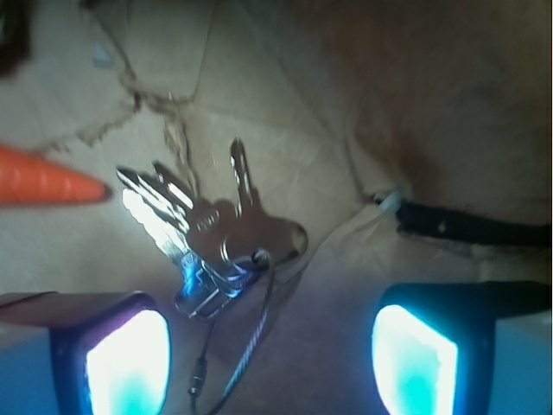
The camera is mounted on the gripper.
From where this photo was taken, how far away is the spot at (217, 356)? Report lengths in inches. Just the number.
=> 4.1
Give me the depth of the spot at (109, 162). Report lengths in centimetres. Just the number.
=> 9.9
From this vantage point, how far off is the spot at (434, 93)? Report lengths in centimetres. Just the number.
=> 8.3
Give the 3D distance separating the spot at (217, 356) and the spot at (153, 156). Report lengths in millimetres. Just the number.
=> 77
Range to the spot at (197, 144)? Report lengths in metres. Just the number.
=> 0.107
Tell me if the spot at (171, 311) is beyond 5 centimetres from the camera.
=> Yes
